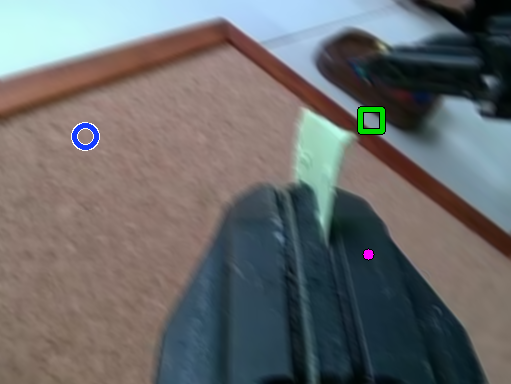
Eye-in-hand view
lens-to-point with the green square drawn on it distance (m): 0.370
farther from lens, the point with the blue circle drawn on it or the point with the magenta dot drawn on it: point with the blue circle drawn on it
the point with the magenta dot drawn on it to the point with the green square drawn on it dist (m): 0.308
